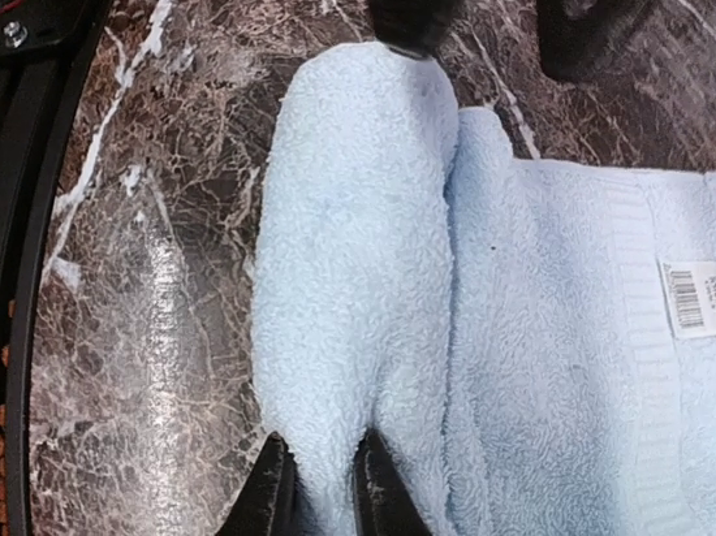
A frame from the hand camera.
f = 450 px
Q1. A gripper heading camera-right to come level with the sewn label at (702, 294) halts here. Which error is this, stopped short or overshot?
A1. stopped short

Q2. Assuming x increases rightward, does the sewn label at (702, 294) have a smaller x-coordinate than the image's centre pixel?
A2. no

